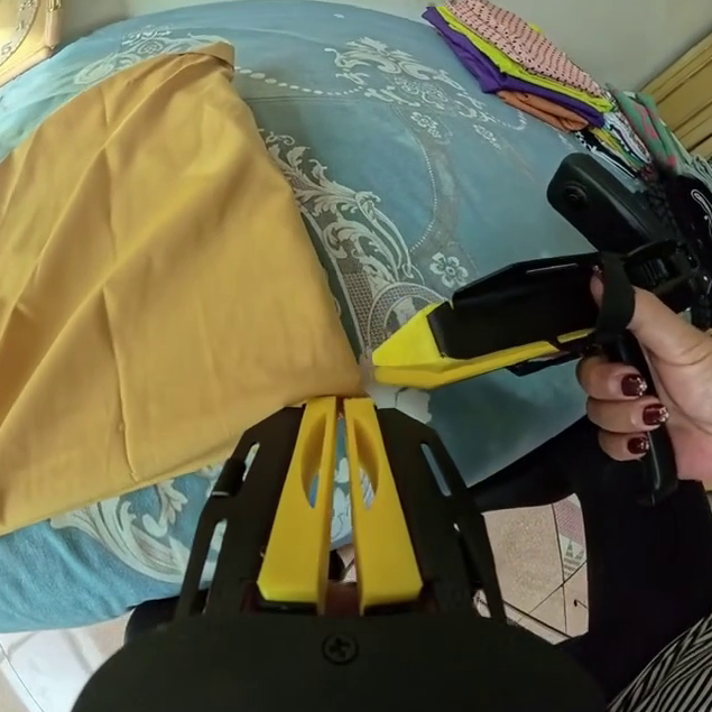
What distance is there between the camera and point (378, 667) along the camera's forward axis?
36mm

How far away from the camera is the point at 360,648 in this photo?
39 millimetres

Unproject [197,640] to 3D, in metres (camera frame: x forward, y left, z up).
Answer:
(0.037, 0.029, -0.050)

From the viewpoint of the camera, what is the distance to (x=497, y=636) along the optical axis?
0.130ft

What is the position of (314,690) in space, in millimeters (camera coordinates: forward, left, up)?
(31, 6, -53)

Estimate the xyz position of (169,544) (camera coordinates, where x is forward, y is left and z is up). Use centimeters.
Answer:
(16.3, 12.7, -12.3)

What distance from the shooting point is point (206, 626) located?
0.130ft

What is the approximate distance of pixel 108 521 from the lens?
155 millimetres

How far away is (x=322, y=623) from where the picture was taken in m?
0.04

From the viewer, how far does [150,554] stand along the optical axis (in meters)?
0.16

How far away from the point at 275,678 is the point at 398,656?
22mm

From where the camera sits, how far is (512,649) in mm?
37

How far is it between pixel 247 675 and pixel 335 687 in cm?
1.6

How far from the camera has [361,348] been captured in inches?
9.78
